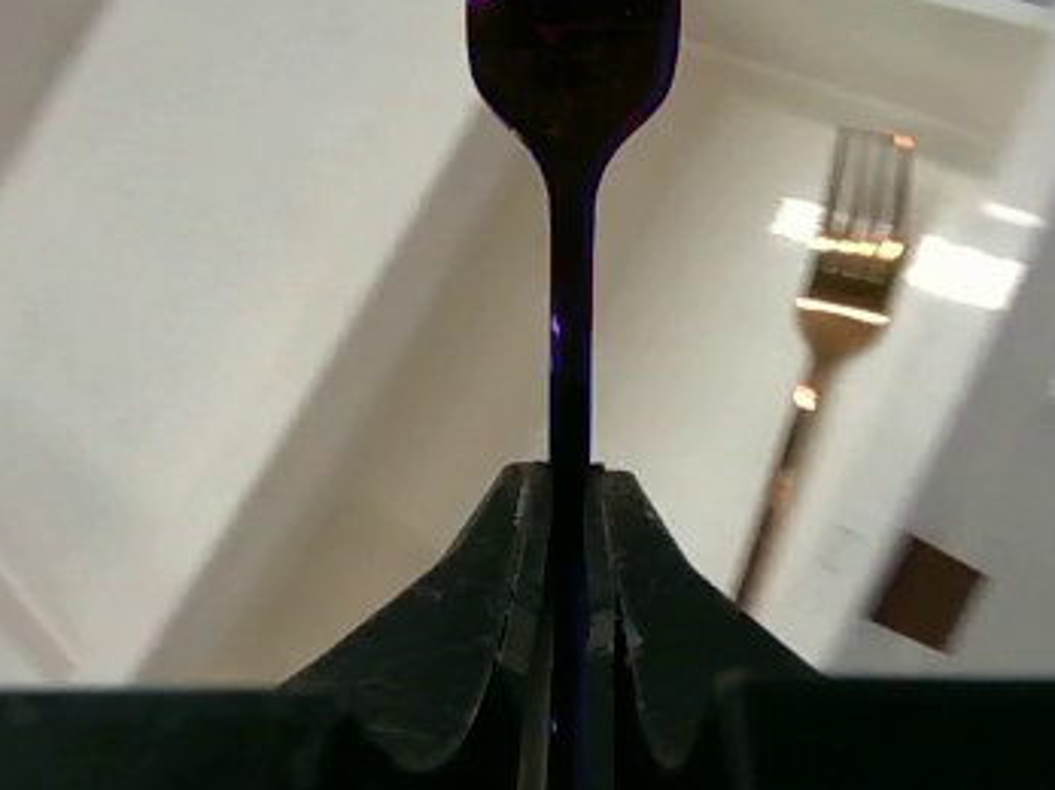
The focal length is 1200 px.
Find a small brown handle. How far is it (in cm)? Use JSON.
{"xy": [919, 587], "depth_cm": 25.7}
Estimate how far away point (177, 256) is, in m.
0.335
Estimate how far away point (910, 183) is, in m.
0.318
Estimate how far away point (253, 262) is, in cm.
31.9
